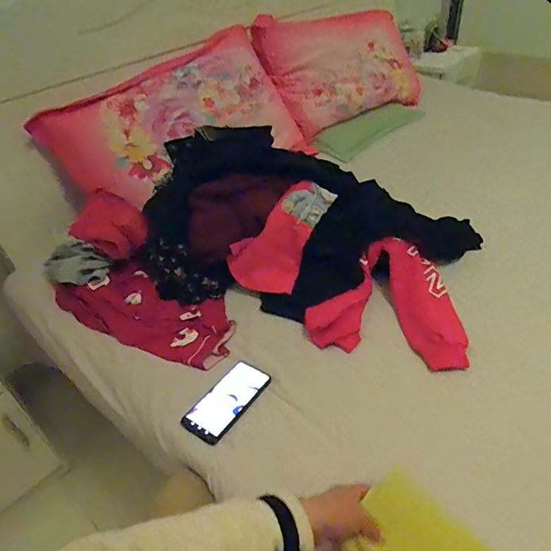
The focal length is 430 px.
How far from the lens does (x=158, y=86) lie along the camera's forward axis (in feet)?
3.501

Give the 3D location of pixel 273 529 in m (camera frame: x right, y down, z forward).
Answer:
(-0.002, 0.236, 0.401)

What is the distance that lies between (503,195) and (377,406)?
84.7 cm

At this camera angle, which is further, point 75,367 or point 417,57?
point 417,57

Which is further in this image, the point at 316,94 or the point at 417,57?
the point at 417,57

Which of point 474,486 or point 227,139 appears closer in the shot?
point 474,486

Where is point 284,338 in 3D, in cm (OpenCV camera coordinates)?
(1.8, 12.8, 87.7)

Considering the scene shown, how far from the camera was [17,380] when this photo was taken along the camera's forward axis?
1115 mm

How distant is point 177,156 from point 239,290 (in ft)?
1.268

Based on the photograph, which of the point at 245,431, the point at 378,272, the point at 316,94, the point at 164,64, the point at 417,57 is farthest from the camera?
the point at 417,57

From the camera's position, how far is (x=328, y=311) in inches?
33.76

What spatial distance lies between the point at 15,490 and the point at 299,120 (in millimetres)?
1283

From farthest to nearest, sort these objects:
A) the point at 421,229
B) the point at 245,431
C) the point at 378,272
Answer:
1. the point at 421,229
2. the point at 378,272
3. the point at 245,431

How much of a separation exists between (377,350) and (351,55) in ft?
3.946

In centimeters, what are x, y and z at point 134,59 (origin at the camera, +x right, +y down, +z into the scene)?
(-35.8, -54.6, 108.8)

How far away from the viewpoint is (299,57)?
4.670 feet

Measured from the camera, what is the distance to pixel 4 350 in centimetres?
106.6

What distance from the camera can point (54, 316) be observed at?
1003 millimetres

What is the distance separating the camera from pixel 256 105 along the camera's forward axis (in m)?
1.234

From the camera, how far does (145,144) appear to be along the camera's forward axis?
3.407ft

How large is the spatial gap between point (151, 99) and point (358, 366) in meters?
0.786

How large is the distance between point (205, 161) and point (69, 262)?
1.256 feet

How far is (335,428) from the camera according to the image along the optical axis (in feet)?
2.424
